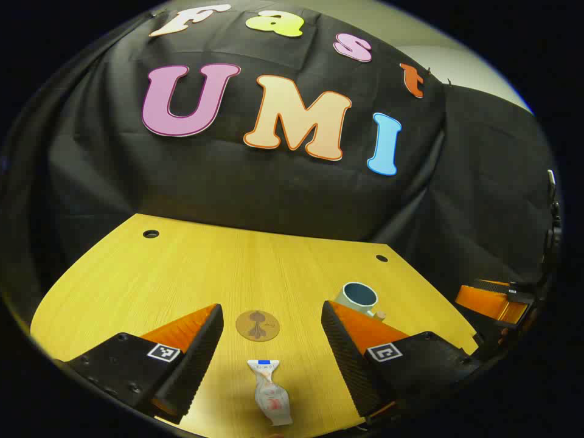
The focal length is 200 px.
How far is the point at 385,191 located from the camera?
0.715 metres

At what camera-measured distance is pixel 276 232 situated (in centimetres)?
71.3

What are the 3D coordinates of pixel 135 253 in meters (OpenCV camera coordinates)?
(-0.391, 0.099, 0.369)

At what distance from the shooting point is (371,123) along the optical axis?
1.932 ft

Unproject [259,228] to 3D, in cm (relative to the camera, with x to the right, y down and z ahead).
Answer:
(-11.7, 3.8, 69.4)

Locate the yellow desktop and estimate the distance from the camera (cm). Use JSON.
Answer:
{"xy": [189, 274], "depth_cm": 38.0}

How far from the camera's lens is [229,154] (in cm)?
55.5

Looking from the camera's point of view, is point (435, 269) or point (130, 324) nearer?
point (130, 324)

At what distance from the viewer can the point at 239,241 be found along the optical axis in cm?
59.5

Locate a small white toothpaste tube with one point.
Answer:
(269, 393)

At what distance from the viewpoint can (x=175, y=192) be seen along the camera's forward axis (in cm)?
56.2

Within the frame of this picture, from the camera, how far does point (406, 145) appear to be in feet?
2.117

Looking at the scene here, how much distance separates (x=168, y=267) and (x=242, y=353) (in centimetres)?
28.2

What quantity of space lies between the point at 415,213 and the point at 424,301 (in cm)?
45.9

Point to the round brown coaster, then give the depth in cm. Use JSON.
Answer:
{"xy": [258, 325], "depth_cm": 30.1}

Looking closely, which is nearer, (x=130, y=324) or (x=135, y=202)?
(x=130, y=324)

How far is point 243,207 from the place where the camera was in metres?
0.647

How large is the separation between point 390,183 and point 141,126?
93.4cm

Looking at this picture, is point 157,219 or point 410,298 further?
point 157,219

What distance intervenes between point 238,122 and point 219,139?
83 millimetres
